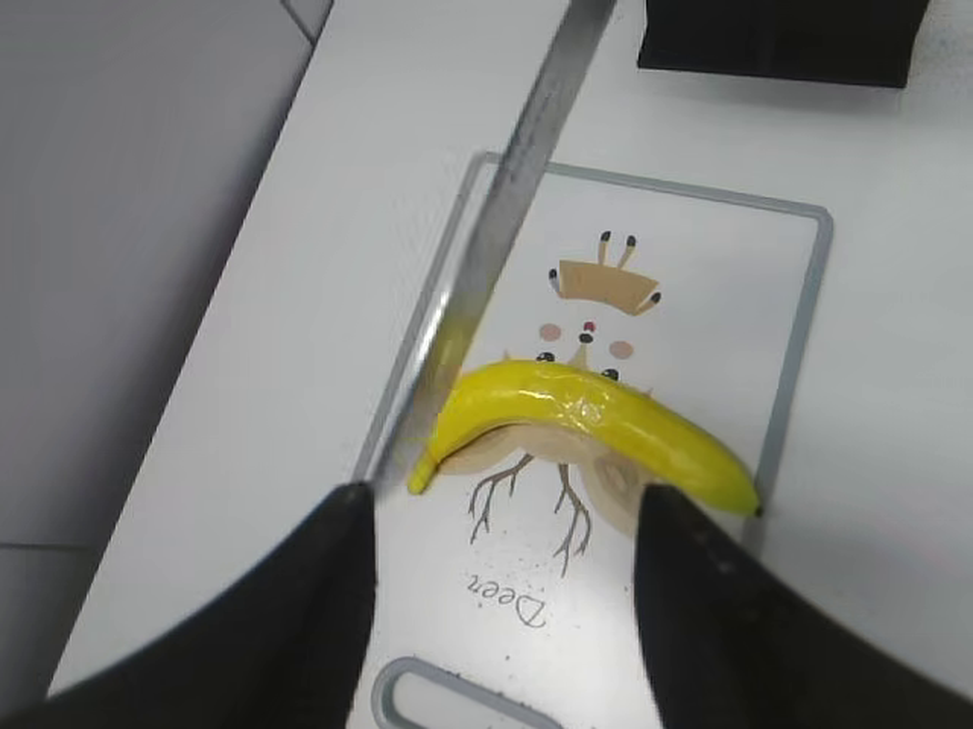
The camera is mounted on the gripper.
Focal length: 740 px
What forward advance puts the fingertips level with the plastic banana? [inches] Return JSON.
Answer: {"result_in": 9.7}
hand lined up w/ the plastic banana to within 2 inches? Return JSON.
Answer: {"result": false}
